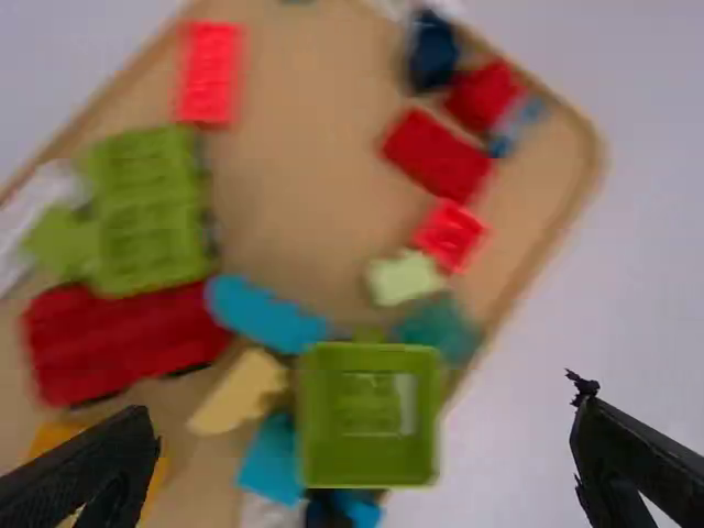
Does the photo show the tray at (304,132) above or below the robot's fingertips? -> Above
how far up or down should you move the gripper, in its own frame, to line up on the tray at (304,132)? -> Up by 1.2 inches
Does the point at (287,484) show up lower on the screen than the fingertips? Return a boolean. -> True
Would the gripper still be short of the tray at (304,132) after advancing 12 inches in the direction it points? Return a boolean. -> False
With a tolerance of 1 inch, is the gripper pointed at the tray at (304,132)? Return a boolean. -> False
